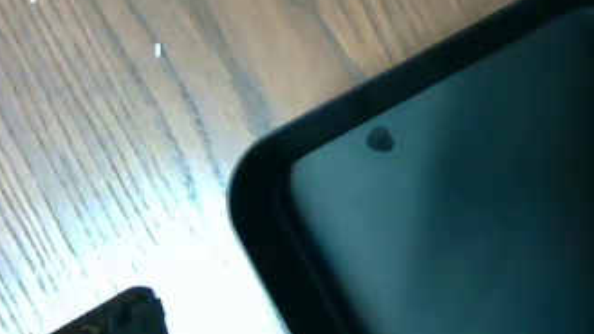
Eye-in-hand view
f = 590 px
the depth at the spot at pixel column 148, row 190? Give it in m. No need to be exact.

0.26 m

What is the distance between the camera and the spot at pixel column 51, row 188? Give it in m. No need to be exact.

0.27 m

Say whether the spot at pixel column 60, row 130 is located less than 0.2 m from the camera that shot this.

no

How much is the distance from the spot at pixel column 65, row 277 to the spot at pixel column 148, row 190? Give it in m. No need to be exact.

0.05 m

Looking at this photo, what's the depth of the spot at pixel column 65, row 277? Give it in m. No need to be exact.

0.27 m

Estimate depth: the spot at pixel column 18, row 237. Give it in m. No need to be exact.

0.27 m

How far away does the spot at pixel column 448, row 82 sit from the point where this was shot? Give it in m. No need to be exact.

0.24 m

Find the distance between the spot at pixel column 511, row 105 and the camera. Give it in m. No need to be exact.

0.24 m

